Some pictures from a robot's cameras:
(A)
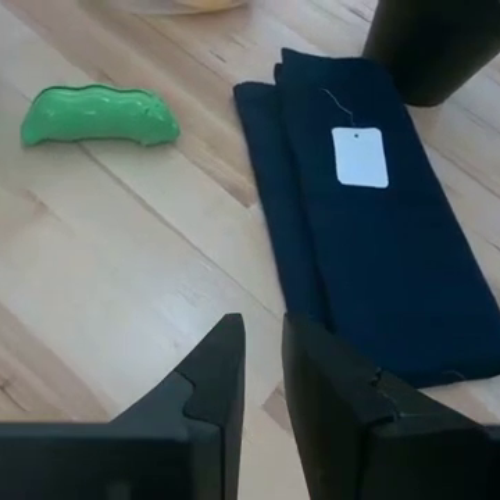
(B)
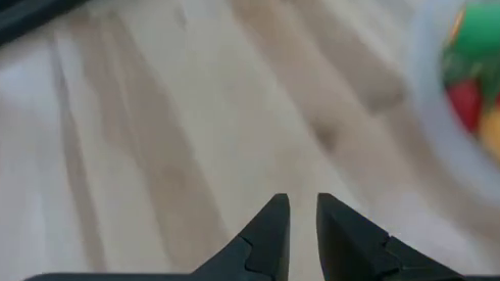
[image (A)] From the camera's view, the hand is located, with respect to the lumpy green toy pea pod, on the right.
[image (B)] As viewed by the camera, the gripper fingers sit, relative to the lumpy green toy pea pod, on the left.
